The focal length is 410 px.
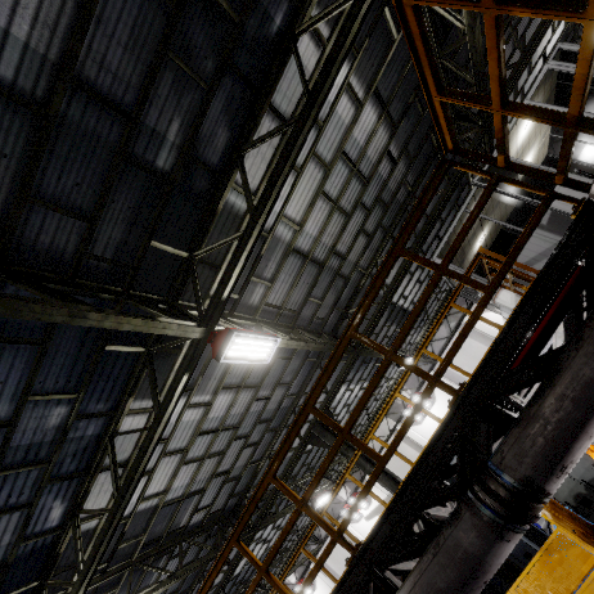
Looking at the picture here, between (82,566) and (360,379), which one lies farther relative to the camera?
(360,379)

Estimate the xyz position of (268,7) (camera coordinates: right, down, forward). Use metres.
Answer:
(-0.46, -4.19, 6.47)

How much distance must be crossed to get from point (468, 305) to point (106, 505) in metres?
23.7

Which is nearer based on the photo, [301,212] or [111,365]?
[111,365]

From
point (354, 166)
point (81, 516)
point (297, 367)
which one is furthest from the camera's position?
point (297, 367)

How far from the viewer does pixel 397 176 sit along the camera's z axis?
12.5 metres

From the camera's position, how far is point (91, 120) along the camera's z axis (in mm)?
5103

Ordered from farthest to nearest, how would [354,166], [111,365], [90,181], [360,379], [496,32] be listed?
1. [360,379]
2. [354,166]
3. [111,365]
4. [90,181]
5. [496,32]

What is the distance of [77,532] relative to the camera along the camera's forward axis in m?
7.53

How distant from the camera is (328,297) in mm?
12560

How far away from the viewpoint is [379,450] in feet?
89.6

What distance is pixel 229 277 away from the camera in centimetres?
671

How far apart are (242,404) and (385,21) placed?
30.8 feet

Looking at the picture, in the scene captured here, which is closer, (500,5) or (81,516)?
(500,5)

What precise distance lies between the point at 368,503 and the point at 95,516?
22538 millimetres

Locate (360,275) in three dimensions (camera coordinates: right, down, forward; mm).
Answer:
(2019, -614, 13682)

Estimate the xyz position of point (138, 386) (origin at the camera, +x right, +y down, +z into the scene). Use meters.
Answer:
(-3.02, 1.71, 7.47)

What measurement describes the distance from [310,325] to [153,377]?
5956mm

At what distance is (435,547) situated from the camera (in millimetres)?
3398

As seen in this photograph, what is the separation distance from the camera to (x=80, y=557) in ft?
24.2

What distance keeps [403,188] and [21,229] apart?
1073 cm

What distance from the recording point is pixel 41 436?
21.0ft

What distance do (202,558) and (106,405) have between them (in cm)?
748
